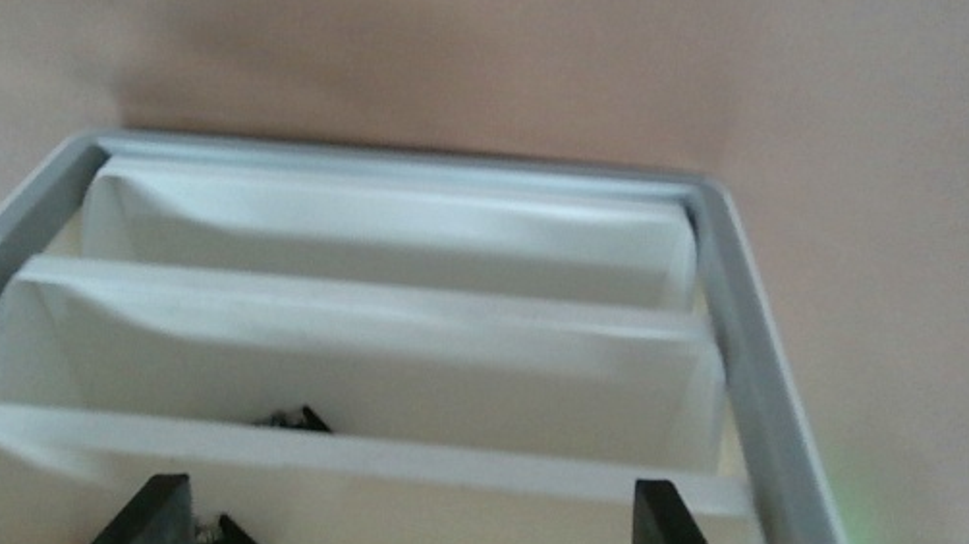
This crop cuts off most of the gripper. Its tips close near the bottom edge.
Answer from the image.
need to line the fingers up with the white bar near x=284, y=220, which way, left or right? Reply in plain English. Compared with the jaws, the white bar near x=284, y=220 is off to the left.
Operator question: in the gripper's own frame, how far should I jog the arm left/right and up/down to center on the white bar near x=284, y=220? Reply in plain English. To center the white bar near x=284, y=220 on the tool axis, the gripper moves 2.6 in to the left and 2.2 in up.
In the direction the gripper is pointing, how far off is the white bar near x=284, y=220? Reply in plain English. Along where the gripper points, the separation between its tips and the white bar near x=284, y=220 is 6.7 in.
